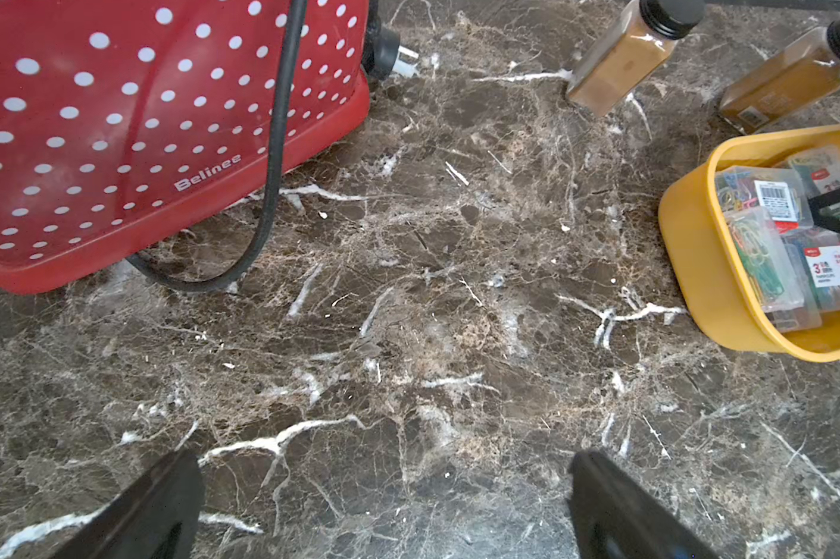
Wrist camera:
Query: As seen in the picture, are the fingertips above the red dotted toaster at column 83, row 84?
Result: No.
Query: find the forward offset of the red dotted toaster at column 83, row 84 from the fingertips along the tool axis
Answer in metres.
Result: Looking down the gripper's axis, the fingertips are behind the red dotted toaster at column 83, row 84 by 0.099 m.
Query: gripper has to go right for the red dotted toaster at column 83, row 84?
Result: no
